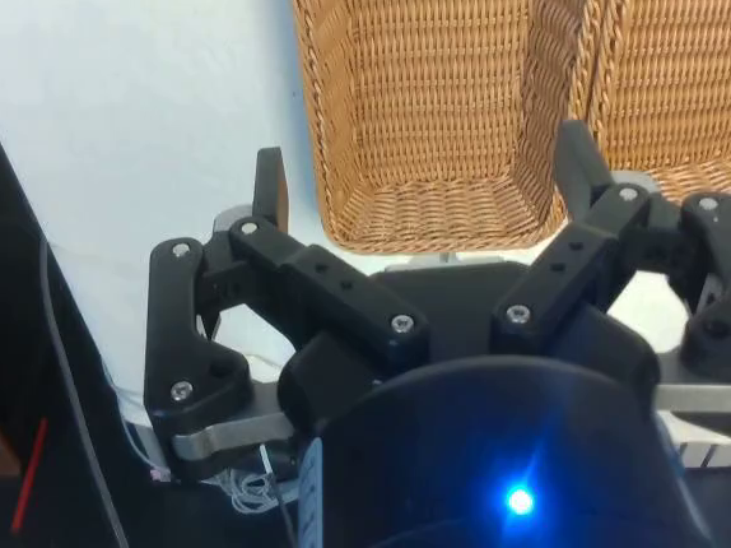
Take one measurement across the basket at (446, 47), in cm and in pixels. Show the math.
Actual span ≈ 19.9 cm
Edges: (305, 94), (590, 94)
Span in the image = 590 - 305 = 285 px
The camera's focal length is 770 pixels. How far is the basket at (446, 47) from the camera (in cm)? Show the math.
Distance = focal length × actual span / span in the image = 770 × 19.9 / 285 = 53.8 cm
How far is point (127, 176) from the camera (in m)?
0.686
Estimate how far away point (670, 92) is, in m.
0.600
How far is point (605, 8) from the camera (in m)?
0.495
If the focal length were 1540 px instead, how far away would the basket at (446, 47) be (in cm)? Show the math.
Distance = focal length × actual span / span in the image = 1540 × 19.9 / 285 = 107.5 cm
